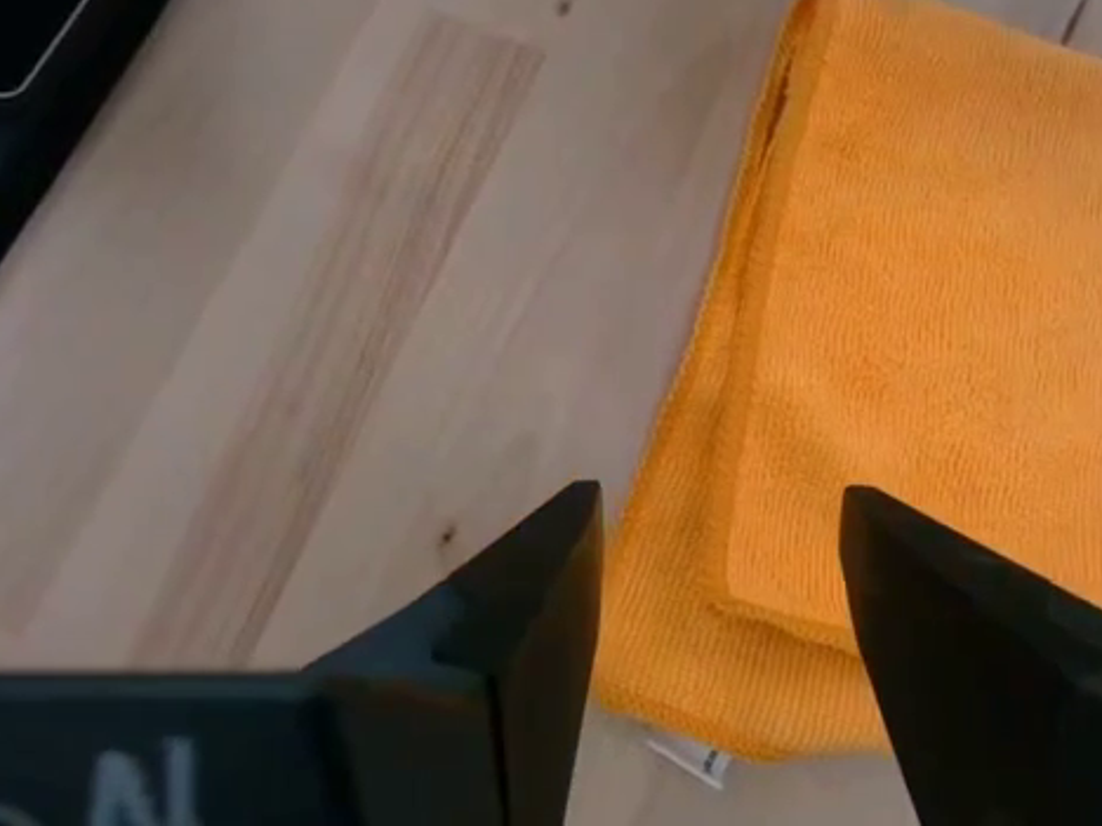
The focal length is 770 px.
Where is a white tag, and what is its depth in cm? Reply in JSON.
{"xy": [695, 756], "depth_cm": 18.0}
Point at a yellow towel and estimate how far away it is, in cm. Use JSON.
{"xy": [1058, 316], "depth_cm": 20.6}
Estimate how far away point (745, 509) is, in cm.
18.1
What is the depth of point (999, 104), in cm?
21.3
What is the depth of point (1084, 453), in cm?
20.2
